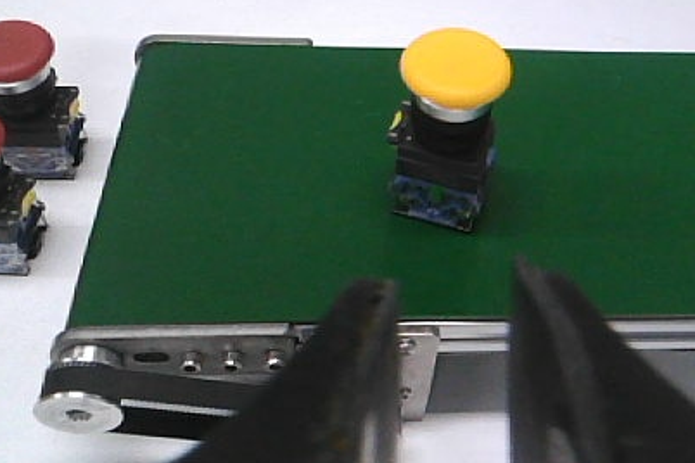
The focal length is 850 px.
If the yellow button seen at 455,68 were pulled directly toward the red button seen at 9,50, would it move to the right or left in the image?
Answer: Left
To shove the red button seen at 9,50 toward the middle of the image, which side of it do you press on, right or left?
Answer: Left
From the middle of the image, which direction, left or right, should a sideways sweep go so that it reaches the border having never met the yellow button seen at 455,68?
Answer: Left
